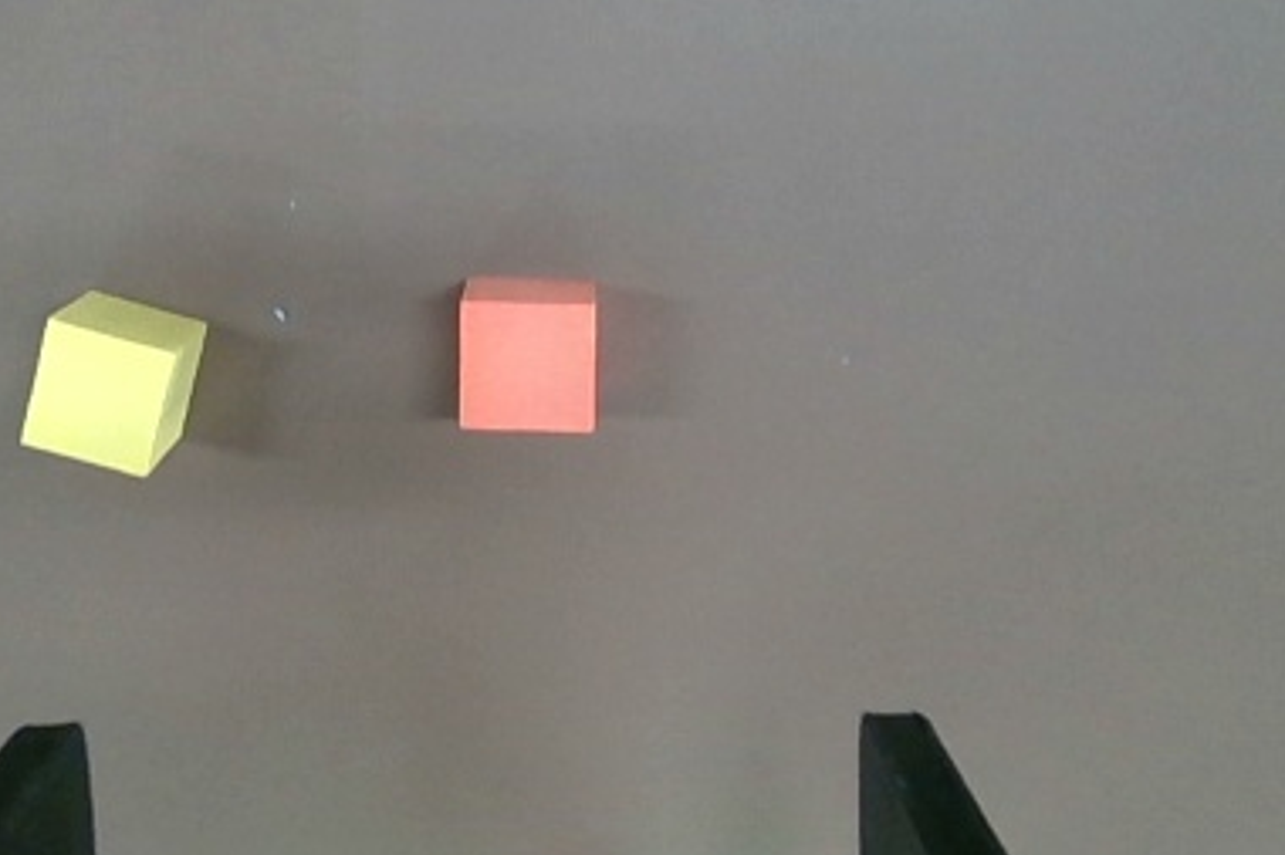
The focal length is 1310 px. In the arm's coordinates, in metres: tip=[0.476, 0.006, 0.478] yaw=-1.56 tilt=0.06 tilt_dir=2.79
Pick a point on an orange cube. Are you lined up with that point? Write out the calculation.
Orange cube: pixel (529, 329)
Where the gripper would land: (552, 215)
Error right in the image: about -0.010 m
Error up in the image: about -0.044 m
Image right, in the arm's axes = (cos(yaw), sin(yaw)) = (cos(-1.56), sin(-1.56)) = (0.011, -1.000)
Image up, in the arm's axes = (-sin(yaw), cos(yaw)) = (1.000, 0.011)
Move = error right * image right + error up * image up = -0.010 * (0.011, -1.000) + (-0.044) * (1.000, 0.011) = (-0.044, 0.010) m
Target = tip + move = (0.476, 0.006) + (-0.044, 0.010) = (0.432, 0.016) m
Length of the move = sqrt((-0.044)^2 + 0.010^2) = 0.045 m
Lined up (within 0.02 m)? 0.045 >= 0.02, so no
